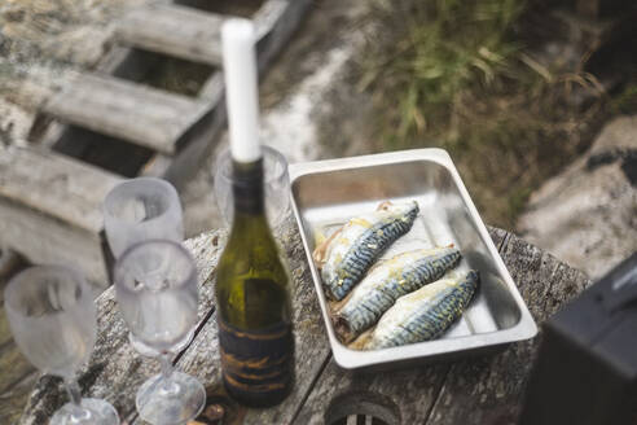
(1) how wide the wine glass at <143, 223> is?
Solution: roughly 8 centimeters
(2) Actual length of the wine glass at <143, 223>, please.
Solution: roughly 19 centimeters
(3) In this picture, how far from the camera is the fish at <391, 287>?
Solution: roughly 115 centimeters
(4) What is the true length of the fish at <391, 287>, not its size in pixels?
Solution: roughly 16 centimeters
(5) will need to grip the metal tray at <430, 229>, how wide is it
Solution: roughly 25 centimeters
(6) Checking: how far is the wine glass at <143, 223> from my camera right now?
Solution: roughly 106 centimeters
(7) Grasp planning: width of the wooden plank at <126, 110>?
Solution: roughly 12 centimeters
